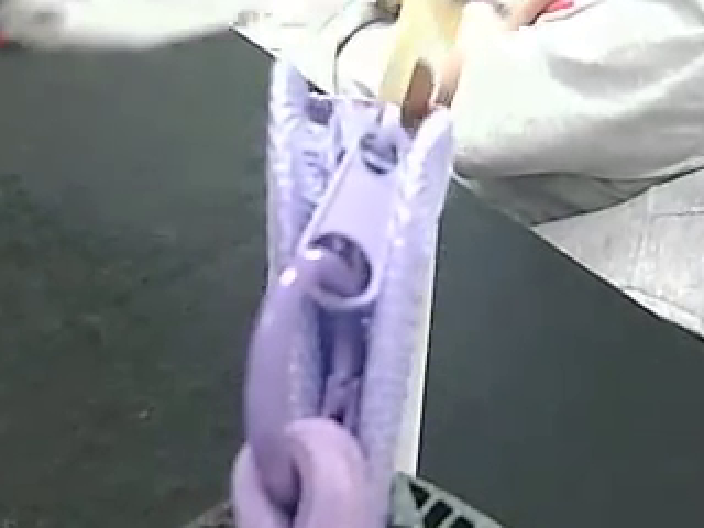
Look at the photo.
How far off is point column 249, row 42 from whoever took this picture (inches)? It's roughly 27.2 in from the lens.
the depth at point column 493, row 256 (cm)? Point column 493, row 256 sits about 57.2 cm away.
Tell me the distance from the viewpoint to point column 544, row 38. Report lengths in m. About 0.718 m.
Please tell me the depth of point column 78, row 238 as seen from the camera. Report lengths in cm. Its depth is about 50.6 cm.
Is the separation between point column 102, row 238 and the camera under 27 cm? No
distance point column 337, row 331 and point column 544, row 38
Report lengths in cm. About 64.0 cm apart.
